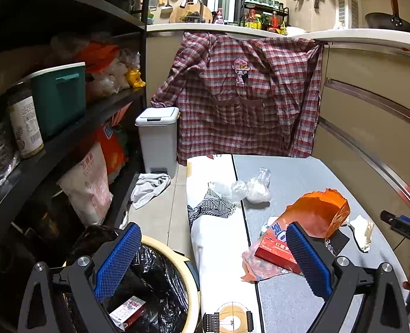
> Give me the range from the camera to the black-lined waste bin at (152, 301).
27.8 cm
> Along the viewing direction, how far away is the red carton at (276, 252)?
26.2 cm
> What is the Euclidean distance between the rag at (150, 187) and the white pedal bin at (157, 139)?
24.5 cm
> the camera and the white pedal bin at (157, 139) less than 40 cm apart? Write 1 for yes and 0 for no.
0
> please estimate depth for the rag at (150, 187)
88.7 cm
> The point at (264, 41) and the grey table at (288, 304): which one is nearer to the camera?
the grey table at (288, 304)
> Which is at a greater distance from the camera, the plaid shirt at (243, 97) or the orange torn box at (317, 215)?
the plaid shirt
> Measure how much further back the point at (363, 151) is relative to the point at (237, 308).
21.1 cm
